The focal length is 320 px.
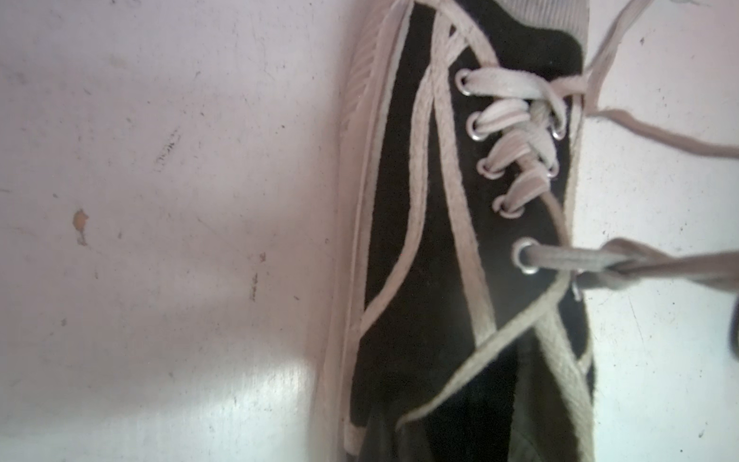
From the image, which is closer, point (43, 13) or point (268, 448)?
point (43, 13)

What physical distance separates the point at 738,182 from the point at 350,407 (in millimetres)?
343

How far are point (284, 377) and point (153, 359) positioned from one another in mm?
47

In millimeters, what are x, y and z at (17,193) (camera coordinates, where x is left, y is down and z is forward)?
(106, -10, 103)

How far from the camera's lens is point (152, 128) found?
11.3cm

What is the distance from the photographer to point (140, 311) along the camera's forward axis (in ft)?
0.378

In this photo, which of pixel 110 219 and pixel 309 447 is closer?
pixel 110 219

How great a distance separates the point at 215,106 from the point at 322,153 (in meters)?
0.040

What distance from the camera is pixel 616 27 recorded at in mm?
182

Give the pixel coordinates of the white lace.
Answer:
(719,262)

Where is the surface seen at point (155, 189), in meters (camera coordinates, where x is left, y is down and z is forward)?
(0.073, -0.013, 0.114)

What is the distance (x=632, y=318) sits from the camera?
0.207 m

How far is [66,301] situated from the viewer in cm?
10.9

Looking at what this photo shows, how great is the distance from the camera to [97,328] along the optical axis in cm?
11.2

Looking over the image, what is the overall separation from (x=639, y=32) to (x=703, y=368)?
25.2 centimetres

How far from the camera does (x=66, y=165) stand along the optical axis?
0.349 feet

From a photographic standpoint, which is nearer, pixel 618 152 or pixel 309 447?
pixel 309 447

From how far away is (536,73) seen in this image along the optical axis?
0.121 meters
